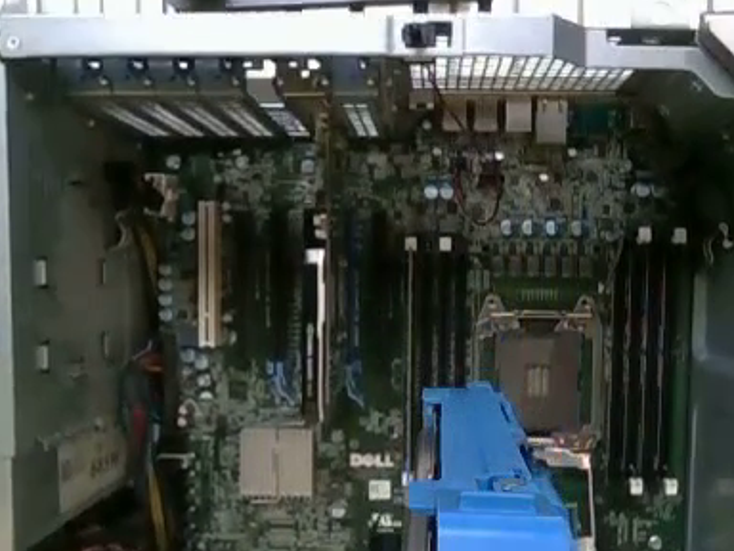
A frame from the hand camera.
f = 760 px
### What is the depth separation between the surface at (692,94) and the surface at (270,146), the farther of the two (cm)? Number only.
12.9

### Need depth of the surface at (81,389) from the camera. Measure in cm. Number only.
38.7

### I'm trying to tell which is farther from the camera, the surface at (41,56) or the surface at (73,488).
surface at (73,488)

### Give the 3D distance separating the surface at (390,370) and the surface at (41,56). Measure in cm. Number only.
24.8

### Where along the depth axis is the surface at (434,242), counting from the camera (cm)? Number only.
45.4

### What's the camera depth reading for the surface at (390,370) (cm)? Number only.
45.7

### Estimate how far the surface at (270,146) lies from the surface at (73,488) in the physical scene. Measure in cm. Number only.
22.4

